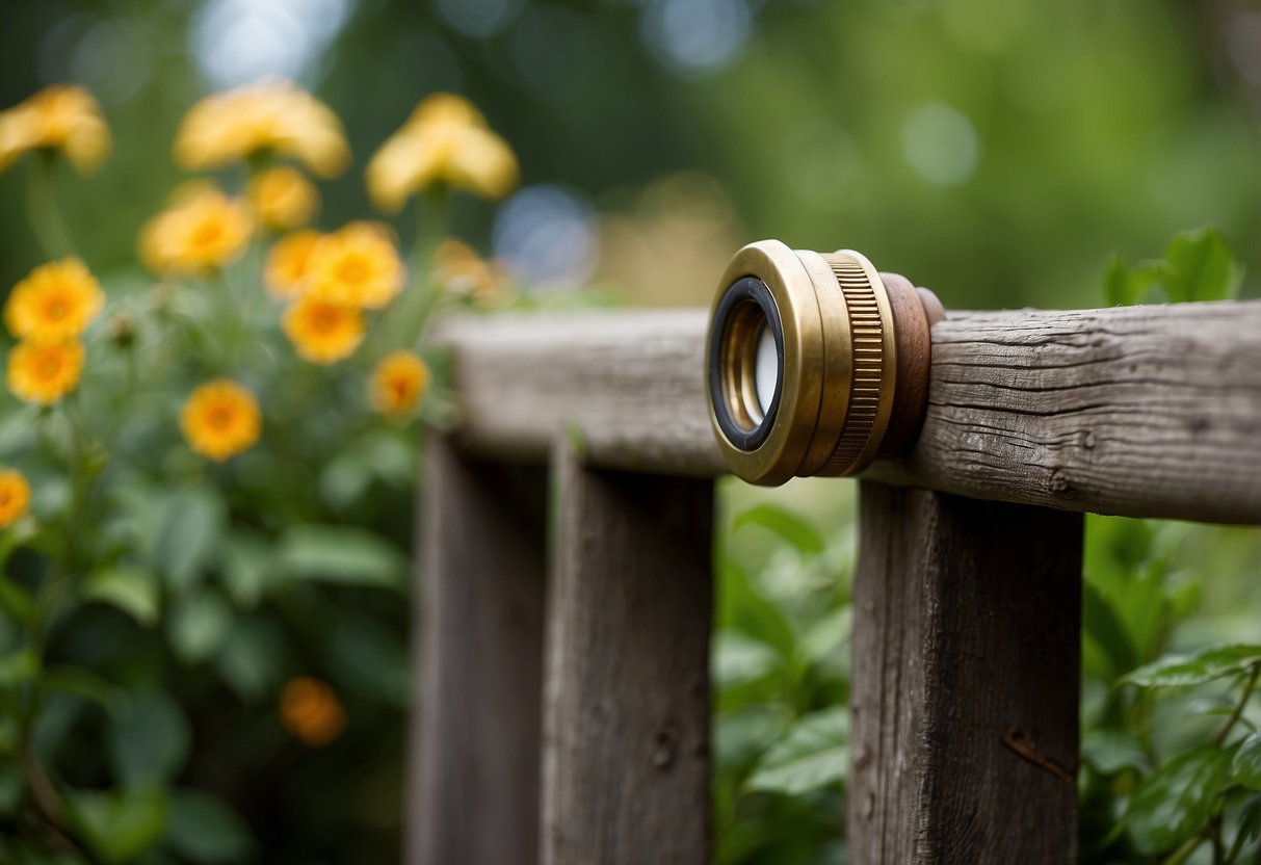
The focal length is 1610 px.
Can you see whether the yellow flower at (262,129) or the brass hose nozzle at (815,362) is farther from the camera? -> The yellow flower.
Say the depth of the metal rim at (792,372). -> 39.4cm.
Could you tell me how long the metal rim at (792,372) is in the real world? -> 6.0cm.
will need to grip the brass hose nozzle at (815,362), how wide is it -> 6.2cm.
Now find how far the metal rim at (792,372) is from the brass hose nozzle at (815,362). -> 0.6cm.
